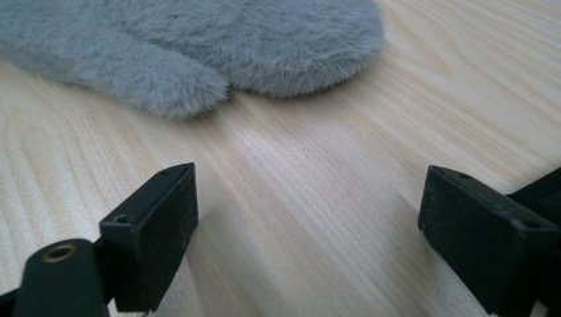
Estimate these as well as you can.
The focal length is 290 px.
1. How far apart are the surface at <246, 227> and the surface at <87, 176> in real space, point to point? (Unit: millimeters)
67 millimeters.
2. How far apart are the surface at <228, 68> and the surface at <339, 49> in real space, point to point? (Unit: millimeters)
47 millimeters.
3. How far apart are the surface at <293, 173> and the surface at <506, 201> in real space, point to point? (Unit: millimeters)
66 millimeters.
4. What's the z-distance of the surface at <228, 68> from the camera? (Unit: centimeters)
12.0 centimeters.
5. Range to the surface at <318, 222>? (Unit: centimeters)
10.3 centimeters.
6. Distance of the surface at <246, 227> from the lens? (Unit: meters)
0.102 meters.
